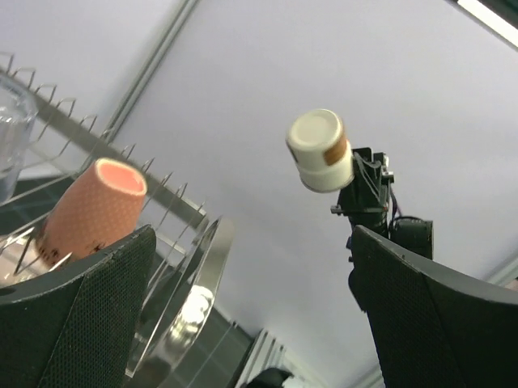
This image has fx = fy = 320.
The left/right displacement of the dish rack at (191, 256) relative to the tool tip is 3 in left.
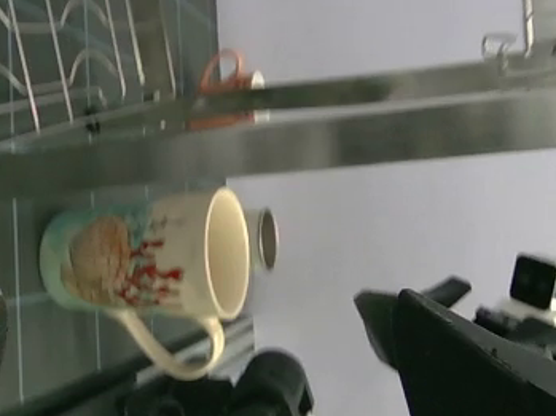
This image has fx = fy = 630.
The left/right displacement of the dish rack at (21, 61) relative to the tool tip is 5 in left.
